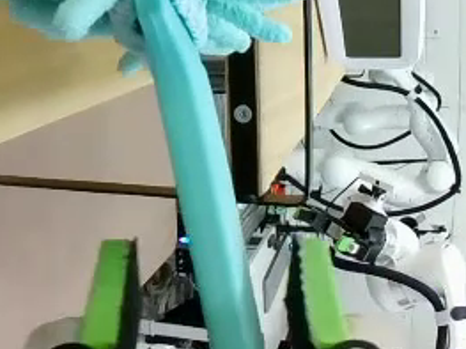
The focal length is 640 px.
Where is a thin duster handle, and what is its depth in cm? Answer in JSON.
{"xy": [201, 165], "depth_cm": 13.1}
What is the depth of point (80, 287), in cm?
82.6
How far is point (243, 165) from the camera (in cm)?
26.2
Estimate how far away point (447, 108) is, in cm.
342.0
